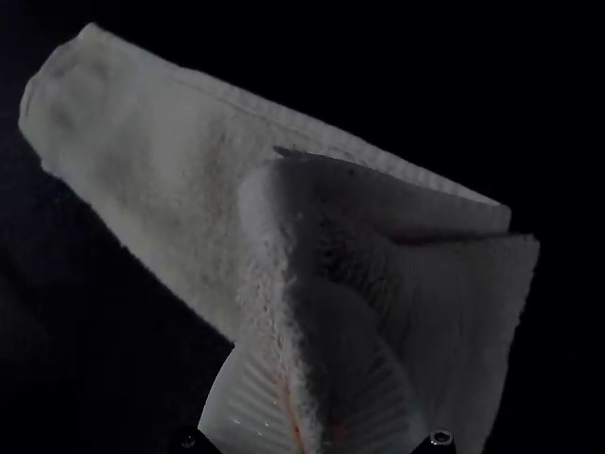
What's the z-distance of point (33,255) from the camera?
Roughly 31.9 cm.
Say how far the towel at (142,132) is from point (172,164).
Roughly 3.5 cm.
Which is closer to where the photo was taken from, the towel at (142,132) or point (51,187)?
The towel at (142,132).
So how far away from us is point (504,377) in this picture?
Roughly 17.6 cm.
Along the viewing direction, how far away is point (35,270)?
Roughly 31.6 cm.
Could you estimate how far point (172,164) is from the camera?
Roughly 26.0 cm.
